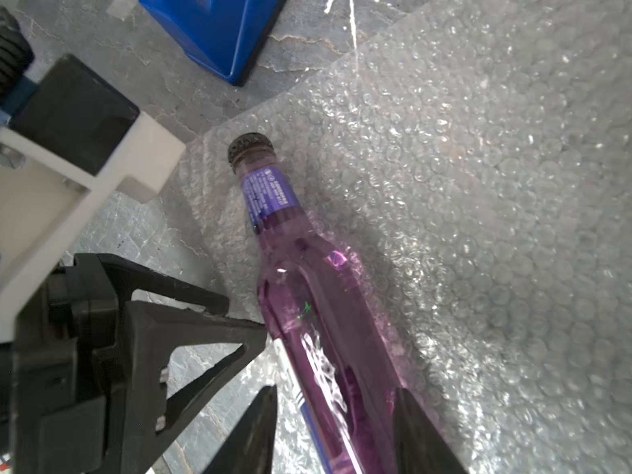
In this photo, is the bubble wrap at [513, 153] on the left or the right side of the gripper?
right
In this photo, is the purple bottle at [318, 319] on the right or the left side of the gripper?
left
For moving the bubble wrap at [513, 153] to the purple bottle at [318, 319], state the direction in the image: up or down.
down
